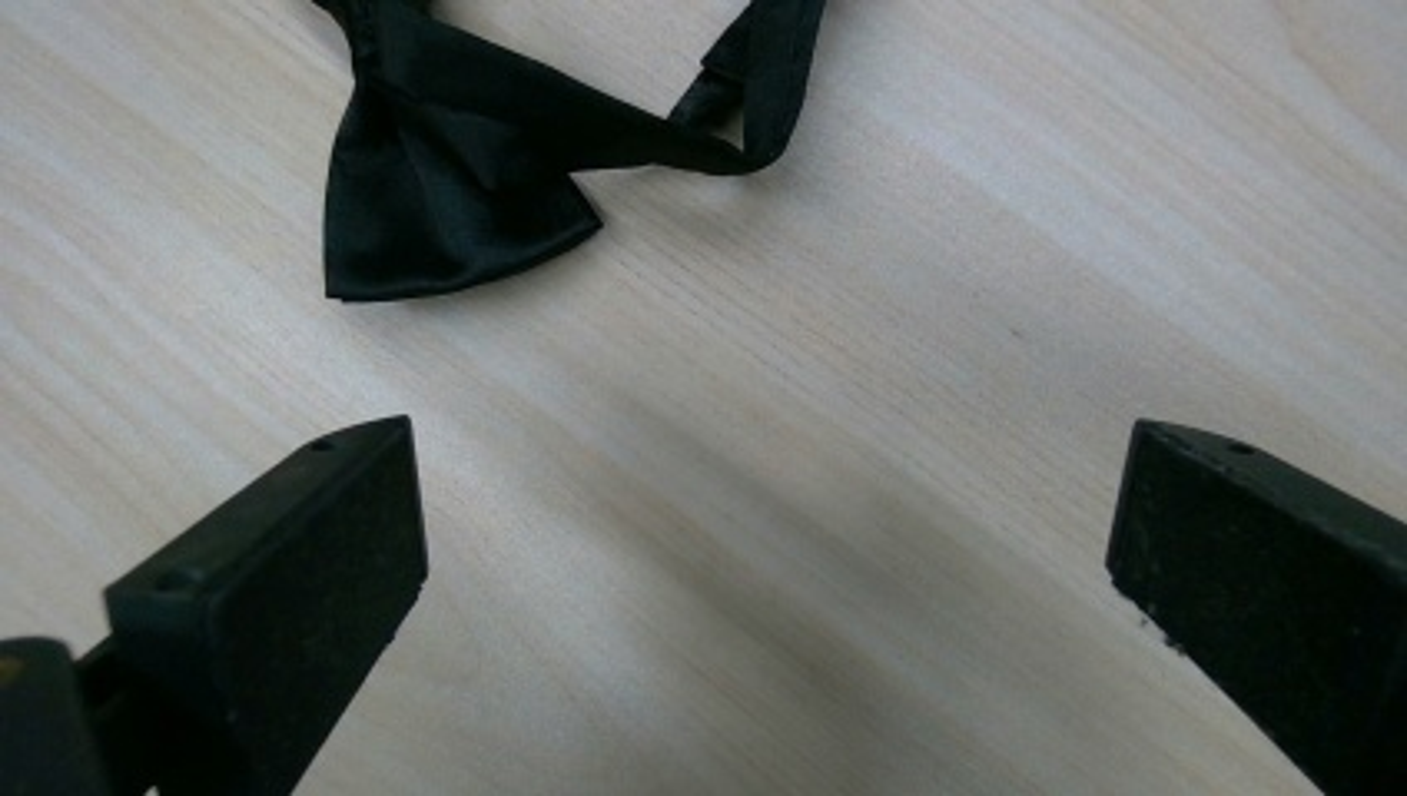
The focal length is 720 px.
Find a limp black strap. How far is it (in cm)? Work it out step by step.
Position in the image: (416, 203)
Edge pixels: (333, 150), (781, 150)
Apparent size = 781 − 333 = 448 px
Actual size ≈ 7.7 cm
Distance from the camera = focal length × actual size / apparent size = 720 × 7.7 / 448 = 12.4 cm
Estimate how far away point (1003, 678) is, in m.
0.131
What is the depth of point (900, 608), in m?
0.132
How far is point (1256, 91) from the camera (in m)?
0.129
